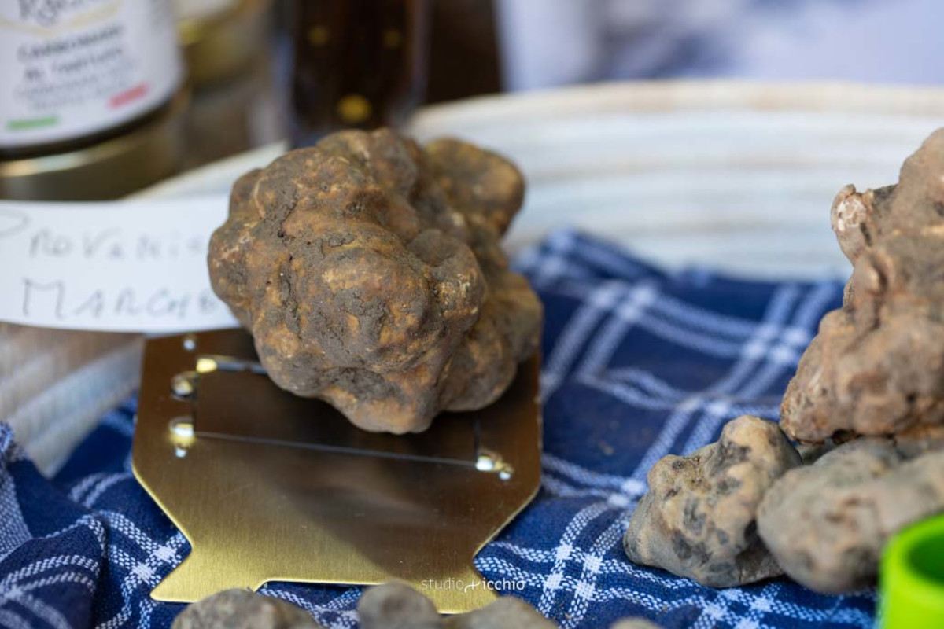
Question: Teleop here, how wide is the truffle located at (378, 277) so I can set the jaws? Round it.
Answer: around 8 cm

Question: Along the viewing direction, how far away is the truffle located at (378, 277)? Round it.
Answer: around 35 cm

